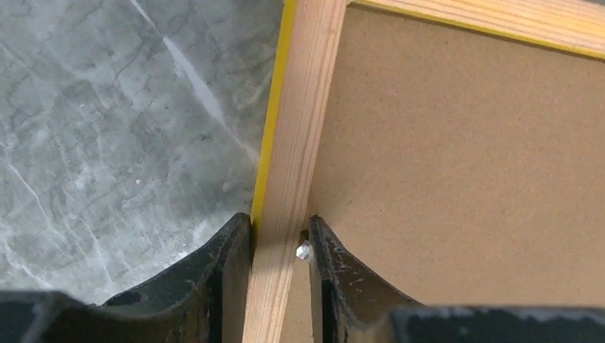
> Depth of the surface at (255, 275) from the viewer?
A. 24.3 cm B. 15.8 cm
B. 15.8 cm
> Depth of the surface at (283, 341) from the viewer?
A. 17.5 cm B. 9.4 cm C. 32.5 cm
A. 17.5 cm
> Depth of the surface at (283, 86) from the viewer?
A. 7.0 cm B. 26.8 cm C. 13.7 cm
C. 13.7 cm
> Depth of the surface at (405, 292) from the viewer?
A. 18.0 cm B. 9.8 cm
A. 18.0 cm
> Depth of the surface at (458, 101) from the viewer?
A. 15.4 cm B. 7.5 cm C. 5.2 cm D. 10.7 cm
A. 15.4 cm
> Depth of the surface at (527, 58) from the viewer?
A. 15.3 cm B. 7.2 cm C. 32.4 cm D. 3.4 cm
A. 15.3 cm
